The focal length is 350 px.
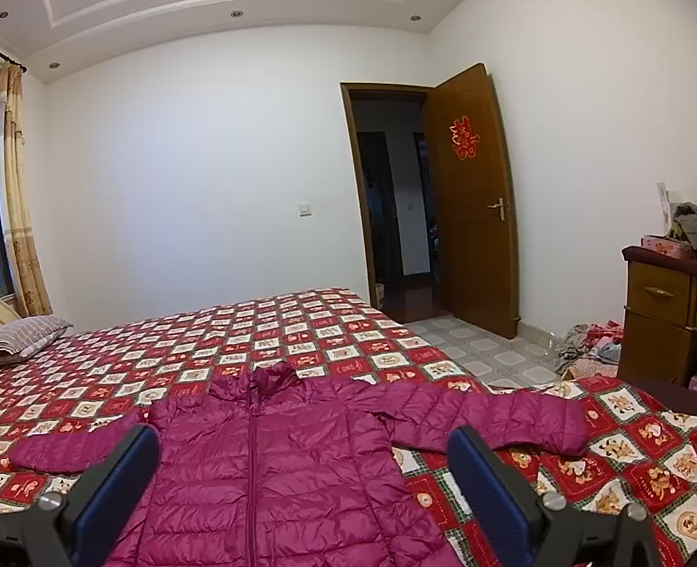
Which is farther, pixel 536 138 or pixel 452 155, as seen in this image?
pixel 452 155

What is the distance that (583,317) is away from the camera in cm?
177.4

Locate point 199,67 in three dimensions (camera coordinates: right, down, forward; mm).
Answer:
(-1104, -1799, 2213)

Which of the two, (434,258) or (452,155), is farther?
(434,258)

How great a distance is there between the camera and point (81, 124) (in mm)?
1944

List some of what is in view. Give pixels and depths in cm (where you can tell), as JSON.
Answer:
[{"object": "brown door", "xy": [471, 202], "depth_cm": 262.2}, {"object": "wooden dresser", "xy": [688, 309]}, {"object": "floor", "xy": [505, 358], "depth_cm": 209.7}, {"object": "magenta quilted jacket", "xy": [271, 509], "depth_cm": 34.7}, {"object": "red patterned bedspread", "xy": [310, 327], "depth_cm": 114.6}]

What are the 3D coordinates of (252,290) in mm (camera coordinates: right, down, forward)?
(-725, 50, 2562)

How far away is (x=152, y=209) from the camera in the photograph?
88.36 inches

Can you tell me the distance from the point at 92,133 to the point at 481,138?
2983 mm

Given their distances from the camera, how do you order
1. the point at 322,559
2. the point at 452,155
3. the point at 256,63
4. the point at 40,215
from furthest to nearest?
the point at 452,155
the point at 256,63
the point at 40,215
the point at 322,559

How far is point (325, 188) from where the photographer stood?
2.649 meters

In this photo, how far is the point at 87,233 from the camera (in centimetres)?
208.0

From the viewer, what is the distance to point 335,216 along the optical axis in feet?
8.862

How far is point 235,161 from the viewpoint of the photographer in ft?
7.912

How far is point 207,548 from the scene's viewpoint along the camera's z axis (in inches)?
11.00

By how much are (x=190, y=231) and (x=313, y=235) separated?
0.946 metres

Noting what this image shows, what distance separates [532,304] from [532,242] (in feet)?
1.436

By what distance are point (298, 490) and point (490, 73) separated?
279.7 centimetres
